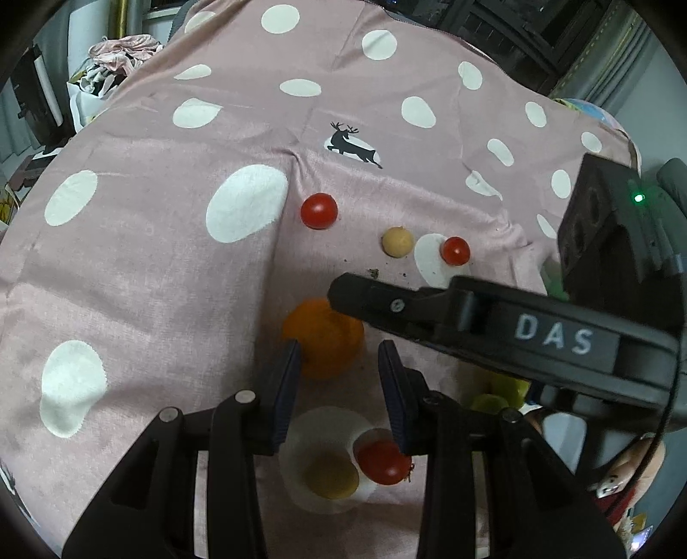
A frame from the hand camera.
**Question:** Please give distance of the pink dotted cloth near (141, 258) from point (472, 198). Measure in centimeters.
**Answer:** 34.4

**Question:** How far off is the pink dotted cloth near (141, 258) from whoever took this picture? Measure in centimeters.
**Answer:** 14.4

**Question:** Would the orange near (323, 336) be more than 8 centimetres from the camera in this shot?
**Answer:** Yes.

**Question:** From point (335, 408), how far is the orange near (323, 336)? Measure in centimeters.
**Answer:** 5.6

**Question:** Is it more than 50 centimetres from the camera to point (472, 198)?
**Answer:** No.

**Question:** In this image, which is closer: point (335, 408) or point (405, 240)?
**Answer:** point (335, 408)

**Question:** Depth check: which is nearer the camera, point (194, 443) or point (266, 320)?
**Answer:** point (194, 443)

